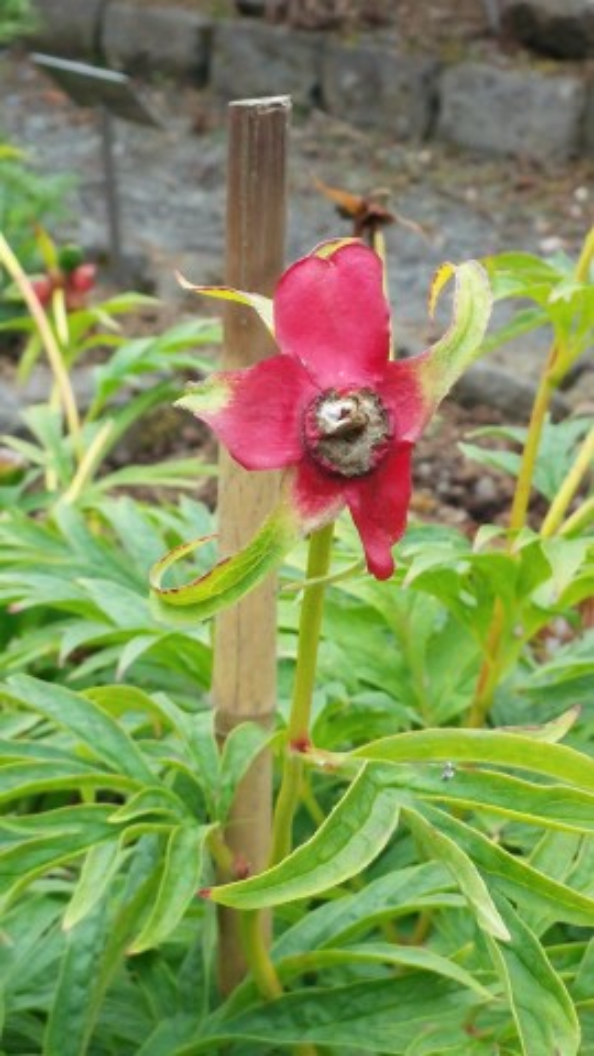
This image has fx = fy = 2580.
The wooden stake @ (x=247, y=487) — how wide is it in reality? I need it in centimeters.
2.4 centimetres

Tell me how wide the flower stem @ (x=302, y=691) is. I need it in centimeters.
0.8 centimetres

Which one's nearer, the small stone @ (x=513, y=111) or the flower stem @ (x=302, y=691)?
the flower stem

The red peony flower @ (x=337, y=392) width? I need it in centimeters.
10.9 centimetres

